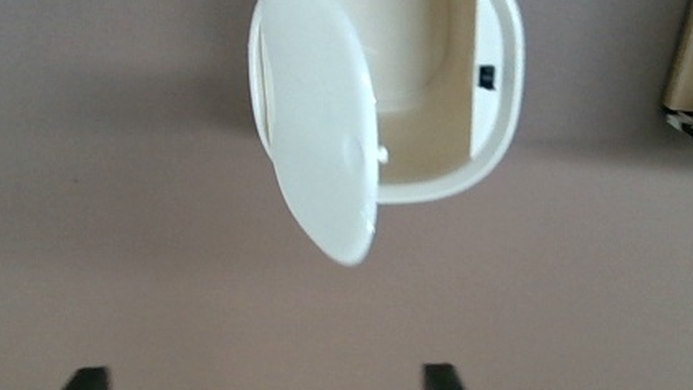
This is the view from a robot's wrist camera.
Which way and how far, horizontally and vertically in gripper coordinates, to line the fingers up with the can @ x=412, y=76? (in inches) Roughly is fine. Right by 3 in, then up by 3 in
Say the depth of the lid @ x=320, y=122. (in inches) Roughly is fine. 10 in
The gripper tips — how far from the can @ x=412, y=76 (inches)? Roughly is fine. 12 in
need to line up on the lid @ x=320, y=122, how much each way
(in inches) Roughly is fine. Right by 0 in, then up by 2 in
